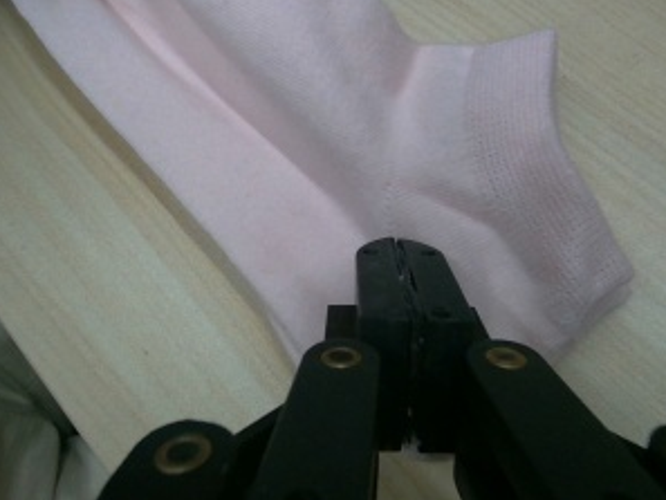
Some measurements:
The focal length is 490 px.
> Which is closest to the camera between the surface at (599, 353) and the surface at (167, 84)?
The surface at (599, 353)
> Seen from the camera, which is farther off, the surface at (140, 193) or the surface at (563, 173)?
The surface at (140, 193)
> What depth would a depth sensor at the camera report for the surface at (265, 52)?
~12.4cm
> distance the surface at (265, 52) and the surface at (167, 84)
~3.4cm
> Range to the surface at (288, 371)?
~11.3cm
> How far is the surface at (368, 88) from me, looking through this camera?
~12.1cm
